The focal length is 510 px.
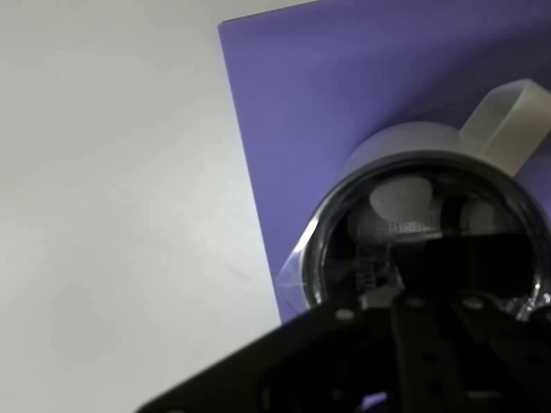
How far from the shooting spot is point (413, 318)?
0.116 metres

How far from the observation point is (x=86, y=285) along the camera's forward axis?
32.3 centimetres

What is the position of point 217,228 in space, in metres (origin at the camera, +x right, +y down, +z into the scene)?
(-0.032, 0.013, 0.292)

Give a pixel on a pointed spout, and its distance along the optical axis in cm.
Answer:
(292,274), 18.1 cm

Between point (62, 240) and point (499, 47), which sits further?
point (62, 240)

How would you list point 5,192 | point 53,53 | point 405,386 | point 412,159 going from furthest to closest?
point 5,192 → point 53,53 → point 412,159 → point 405,386

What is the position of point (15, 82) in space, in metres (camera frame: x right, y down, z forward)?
(-0.141, -0.067, 0.296)

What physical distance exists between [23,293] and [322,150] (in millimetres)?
213

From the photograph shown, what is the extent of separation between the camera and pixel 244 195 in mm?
283

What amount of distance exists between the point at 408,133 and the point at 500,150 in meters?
0.051

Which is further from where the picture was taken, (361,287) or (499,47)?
(499,47)

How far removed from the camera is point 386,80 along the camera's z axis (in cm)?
24.8

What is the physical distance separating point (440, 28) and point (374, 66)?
3.5cm

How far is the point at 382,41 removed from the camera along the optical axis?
24.4 centimetres

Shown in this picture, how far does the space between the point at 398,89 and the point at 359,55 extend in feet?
0.083

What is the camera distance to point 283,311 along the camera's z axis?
0.296m

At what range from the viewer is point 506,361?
9.2cm

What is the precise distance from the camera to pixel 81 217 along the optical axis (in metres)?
0.310
